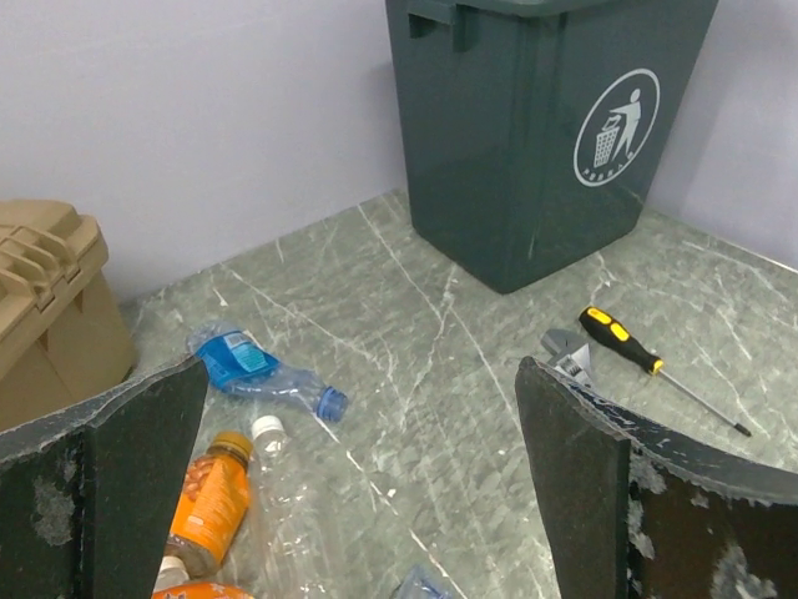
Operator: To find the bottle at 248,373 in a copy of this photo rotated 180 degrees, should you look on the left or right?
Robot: right
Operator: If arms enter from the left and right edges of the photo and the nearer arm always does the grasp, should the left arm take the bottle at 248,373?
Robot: yes
